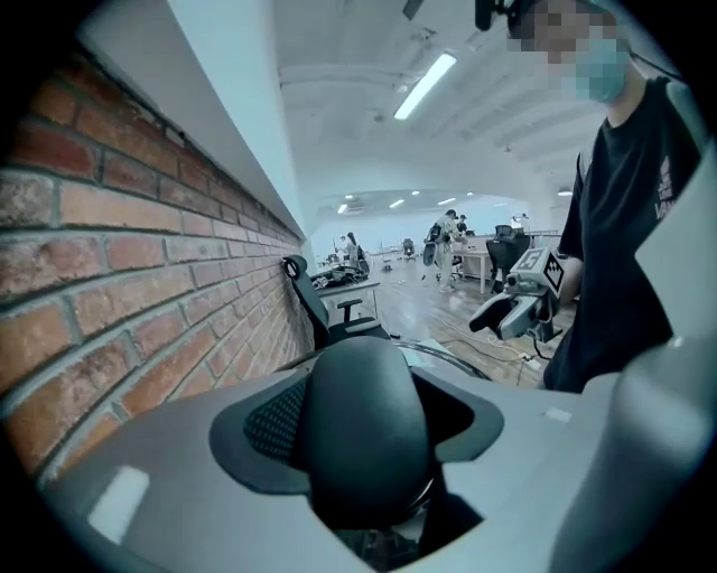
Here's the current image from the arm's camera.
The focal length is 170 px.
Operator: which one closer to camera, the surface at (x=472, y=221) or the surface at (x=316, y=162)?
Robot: That's the surface at (x=316, y=162).
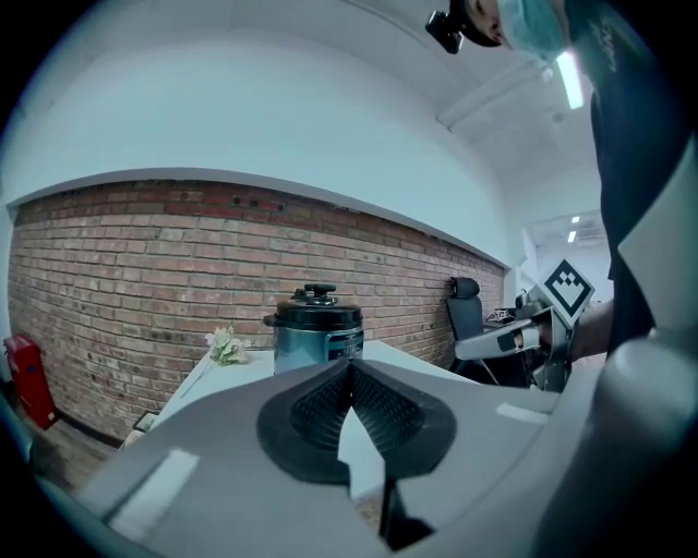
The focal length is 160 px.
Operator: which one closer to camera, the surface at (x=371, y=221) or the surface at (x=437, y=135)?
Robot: That's the surface at (x=371, y=221).
